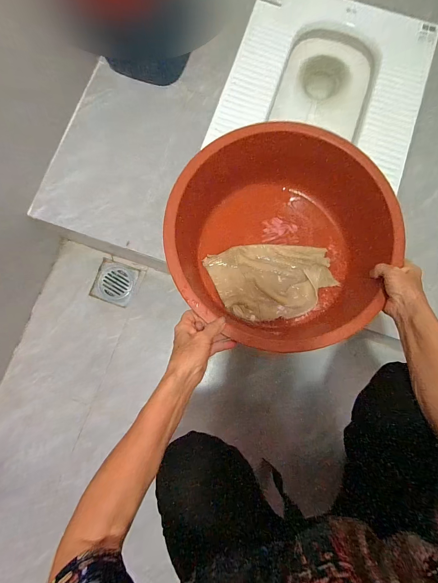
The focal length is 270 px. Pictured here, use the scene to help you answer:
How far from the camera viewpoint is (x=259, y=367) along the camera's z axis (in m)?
0.653

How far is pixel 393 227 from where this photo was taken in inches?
17.45

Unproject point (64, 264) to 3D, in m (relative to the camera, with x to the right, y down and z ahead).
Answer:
(-0.400, -0.068, 0.715)

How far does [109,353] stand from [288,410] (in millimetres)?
457

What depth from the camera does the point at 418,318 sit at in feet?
1.202

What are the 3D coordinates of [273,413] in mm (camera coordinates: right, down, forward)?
(129, 288, 623)

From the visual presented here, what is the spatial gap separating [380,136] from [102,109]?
2.096 ft

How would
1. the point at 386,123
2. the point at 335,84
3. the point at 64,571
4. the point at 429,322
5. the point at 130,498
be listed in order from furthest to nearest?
the point at 335,84 > the point at 386,123 > the point at 429,322 > the point at 130,498 > the point at 64,571

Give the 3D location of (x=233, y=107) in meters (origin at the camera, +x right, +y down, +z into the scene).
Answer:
(0.035, -0.423, 0.637)

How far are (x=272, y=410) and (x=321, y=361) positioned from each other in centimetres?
17.0

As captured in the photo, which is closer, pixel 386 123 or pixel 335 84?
pixel 386 123

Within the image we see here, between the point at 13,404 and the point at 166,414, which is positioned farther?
the point at 13,404

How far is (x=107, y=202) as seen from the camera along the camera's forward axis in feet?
1.986

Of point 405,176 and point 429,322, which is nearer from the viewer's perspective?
point 429,322

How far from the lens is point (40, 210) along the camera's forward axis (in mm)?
589

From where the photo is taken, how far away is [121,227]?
1.943 ft

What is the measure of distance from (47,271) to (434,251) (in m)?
0.930

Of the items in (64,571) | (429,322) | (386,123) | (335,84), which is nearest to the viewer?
(64,571)

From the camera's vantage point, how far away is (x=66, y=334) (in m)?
0.684

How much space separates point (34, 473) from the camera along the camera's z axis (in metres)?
0.620

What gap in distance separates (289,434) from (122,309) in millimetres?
500

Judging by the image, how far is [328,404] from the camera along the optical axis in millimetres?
635

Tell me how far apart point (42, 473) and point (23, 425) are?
119mm
